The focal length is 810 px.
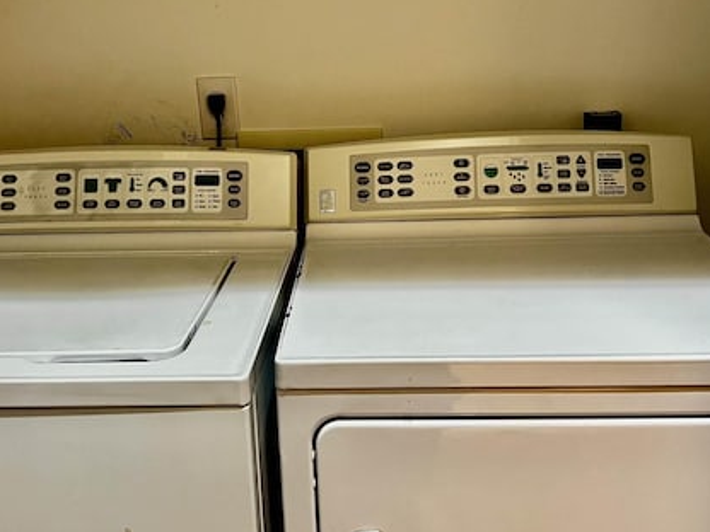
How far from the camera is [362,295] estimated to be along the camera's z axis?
1244mm

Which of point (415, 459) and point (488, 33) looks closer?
point (415, 459)

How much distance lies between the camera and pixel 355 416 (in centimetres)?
105

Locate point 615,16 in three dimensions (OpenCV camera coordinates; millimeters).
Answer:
(520, -500, 1632)

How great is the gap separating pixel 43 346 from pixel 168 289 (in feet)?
0.82

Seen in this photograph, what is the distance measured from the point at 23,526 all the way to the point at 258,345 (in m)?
0.39

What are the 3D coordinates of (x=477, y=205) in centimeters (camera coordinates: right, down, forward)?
(22, -11, 151)

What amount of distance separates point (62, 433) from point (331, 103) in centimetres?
94

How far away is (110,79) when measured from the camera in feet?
5.59

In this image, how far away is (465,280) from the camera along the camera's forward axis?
1308mm

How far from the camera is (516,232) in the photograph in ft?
4.96

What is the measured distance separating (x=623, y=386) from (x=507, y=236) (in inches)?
20.7

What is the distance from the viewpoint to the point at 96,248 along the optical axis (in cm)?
150

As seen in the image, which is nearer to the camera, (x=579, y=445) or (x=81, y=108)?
(x=579, y=445)

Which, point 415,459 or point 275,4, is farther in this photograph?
point 275,4

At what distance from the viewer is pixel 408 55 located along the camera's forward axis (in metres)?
1.67

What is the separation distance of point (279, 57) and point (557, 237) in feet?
2.21

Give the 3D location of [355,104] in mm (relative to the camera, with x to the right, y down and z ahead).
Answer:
(2, -340, 1704)

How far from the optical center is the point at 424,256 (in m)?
1.43

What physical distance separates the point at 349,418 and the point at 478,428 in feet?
0.54

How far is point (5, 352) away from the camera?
108cm
